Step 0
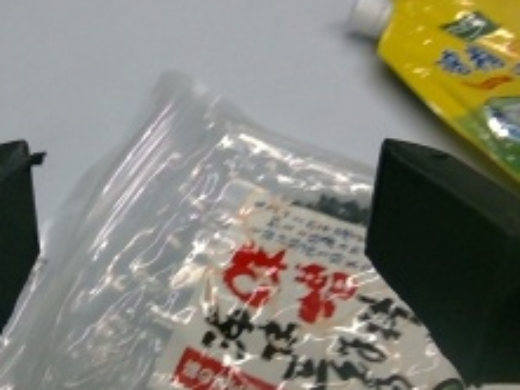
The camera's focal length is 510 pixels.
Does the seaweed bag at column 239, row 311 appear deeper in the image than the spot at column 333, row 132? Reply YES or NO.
NO

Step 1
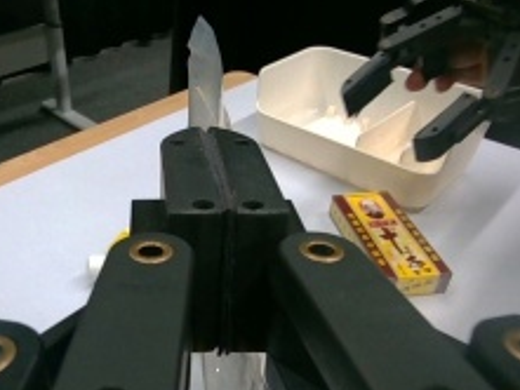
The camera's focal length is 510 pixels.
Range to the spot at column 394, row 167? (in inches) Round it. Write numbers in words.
Twenty-one inches

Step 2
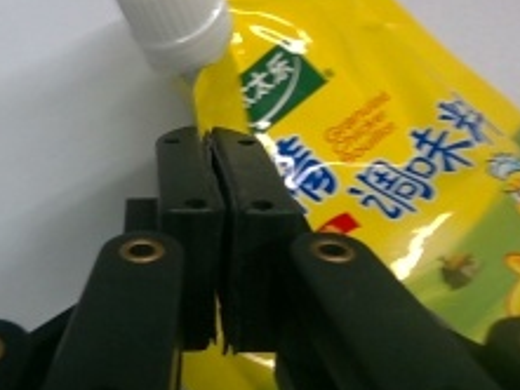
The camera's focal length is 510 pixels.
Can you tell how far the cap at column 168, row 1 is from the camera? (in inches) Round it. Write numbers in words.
Four inches

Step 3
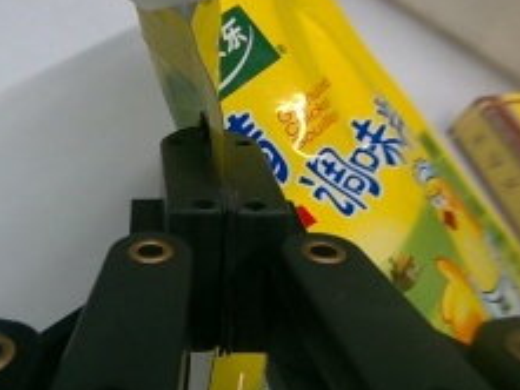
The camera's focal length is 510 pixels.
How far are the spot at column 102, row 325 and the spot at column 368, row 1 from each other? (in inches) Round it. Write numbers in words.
Eleven inches

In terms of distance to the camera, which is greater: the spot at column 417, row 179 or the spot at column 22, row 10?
The spot at column 22, row 10

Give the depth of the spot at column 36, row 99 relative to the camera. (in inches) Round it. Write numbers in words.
Seven inches

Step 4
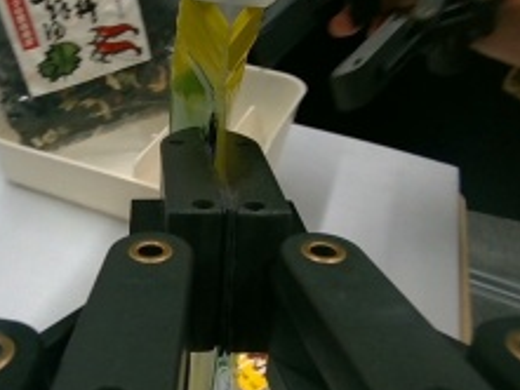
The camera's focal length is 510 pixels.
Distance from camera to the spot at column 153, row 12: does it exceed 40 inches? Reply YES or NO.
NO

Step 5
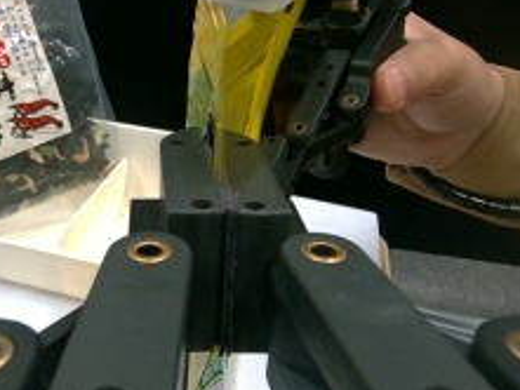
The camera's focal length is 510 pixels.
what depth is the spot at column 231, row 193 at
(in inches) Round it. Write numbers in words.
Four inches

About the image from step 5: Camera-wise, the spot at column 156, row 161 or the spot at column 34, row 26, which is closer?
The spot at column 34, row 26

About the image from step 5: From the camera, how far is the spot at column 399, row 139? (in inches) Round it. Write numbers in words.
Twelve inches

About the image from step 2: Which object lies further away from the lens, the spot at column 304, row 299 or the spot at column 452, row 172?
The spot at column 452, row 172

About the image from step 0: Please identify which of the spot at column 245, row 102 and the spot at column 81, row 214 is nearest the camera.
The spot at column 81, row 214

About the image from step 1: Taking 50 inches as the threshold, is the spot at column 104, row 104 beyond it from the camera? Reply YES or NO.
YES

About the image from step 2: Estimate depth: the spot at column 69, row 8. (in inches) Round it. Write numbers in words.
Six inches

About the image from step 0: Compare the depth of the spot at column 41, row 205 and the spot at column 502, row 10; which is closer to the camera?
The spot at column 41, row 205

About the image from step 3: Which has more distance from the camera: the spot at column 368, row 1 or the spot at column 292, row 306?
The spot at column 368, row 1

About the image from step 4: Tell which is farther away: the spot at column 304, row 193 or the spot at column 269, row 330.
The spot at column 304, row 193

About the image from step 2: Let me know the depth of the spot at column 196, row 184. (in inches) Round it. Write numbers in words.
Four inches

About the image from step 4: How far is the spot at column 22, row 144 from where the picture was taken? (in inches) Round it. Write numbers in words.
Fifteen inches

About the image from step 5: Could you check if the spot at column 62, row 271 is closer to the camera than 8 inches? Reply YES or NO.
NO

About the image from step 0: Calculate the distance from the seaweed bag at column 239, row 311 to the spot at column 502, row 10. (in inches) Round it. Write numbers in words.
Eleven inches

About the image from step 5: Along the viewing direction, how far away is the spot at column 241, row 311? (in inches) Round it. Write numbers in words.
Four inches

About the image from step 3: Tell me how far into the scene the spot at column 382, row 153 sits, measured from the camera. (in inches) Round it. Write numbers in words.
Six inches

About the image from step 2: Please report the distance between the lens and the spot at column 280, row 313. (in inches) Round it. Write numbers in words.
Three inches

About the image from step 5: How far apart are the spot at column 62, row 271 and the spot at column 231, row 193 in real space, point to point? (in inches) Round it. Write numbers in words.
Twelve inches

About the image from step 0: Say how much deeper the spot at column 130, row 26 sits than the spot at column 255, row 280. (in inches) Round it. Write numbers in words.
Five inches

